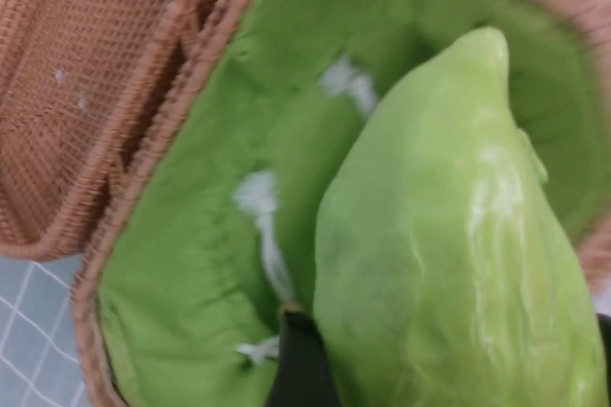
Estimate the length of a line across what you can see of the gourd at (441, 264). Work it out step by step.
Physical size ~ 4.2 cm
Edges: (314, 305), (561, 226)
Apparent size = sqrt((561 - 314)**2 + (305 - 226)**2) = 259 px
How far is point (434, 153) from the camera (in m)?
0.090
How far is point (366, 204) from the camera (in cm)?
9.7
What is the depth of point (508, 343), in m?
0.082
